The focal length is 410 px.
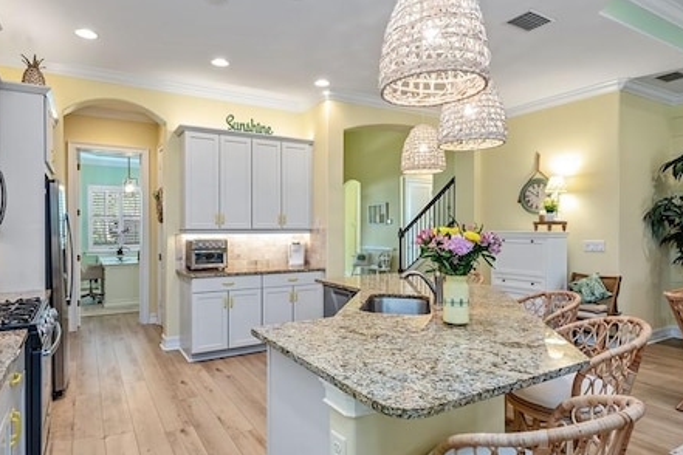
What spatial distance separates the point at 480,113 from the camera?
9.14 feet

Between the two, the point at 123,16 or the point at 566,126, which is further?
the point at 566,126

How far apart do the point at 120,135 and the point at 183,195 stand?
210cm

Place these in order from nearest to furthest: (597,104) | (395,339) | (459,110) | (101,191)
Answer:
(395,339)
(459,110)
(597,104)
(101,191)

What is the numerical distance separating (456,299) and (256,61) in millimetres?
3203

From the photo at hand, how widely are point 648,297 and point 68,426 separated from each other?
6230 mm

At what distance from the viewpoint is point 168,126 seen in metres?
4.65

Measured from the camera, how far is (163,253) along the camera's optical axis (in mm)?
4924

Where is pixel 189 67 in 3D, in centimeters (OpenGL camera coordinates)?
(-160, 166, -423)

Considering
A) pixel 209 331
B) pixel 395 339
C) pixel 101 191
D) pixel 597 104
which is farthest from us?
pixel 101 191

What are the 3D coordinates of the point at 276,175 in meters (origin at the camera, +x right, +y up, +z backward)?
(-0.82, 0.63, -5.01)

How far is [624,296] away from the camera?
16.6 feet

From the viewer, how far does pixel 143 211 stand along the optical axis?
5851 mm

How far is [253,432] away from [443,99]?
2.43 metres

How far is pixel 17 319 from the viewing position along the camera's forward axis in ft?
6.17

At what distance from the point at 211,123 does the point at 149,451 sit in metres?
3.61

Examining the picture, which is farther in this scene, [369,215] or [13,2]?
[369,215]

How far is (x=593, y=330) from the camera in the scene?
7.96ft

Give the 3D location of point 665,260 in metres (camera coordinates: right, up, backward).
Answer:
(4.08, -0.44, -5.64)

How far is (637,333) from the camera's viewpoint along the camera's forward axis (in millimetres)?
2199

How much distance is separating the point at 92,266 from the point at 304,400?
23.0 feet

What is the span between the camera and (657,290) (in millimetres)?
5498

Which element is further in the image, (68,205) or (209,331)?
(68,205)
